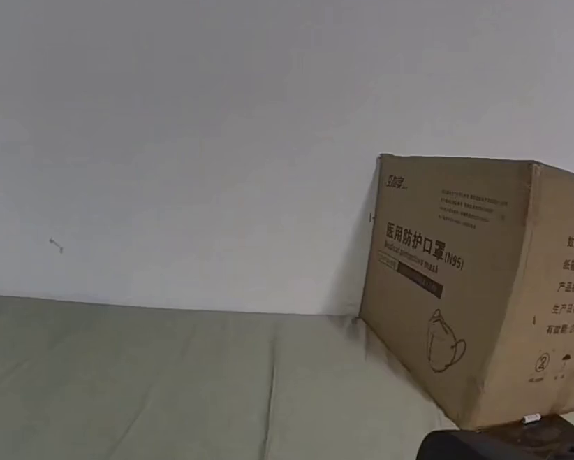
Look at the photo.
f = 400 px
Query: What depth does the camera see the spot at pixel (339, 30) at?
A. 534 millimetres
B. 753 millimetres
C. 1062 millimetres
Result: C
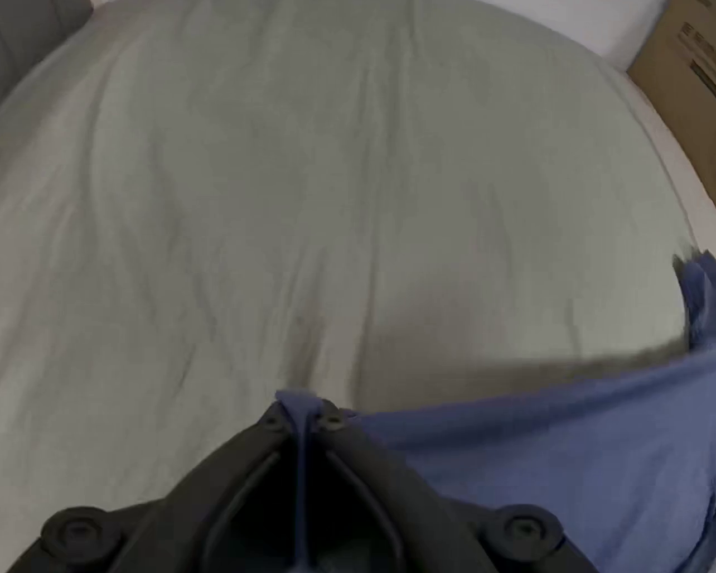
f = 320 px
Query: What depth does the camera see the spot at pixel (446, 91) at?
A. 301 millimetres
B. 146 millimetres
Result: A
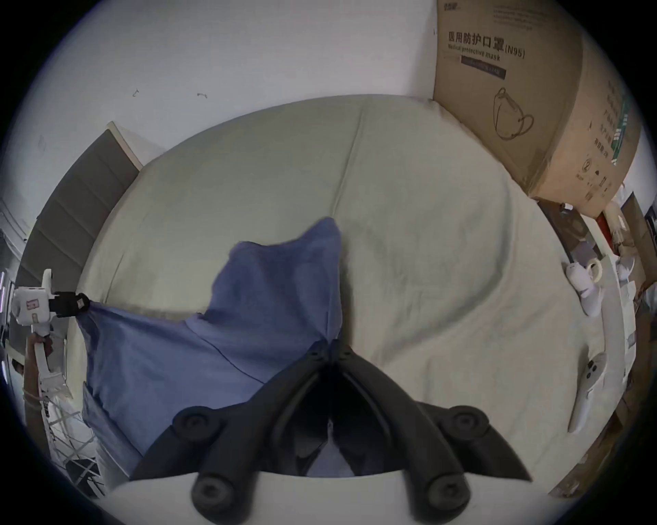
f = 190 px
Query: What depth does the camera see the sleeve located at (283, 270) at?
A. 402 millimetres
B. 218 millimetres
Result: B
